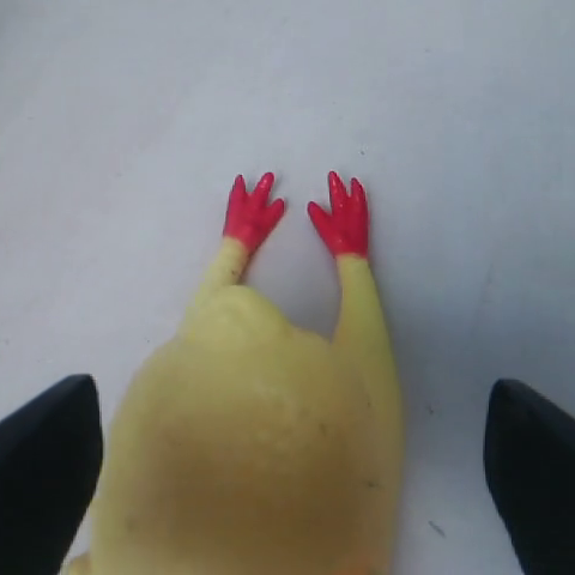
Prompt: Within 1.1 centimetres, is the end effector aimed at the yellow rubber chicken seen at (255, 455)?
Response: no

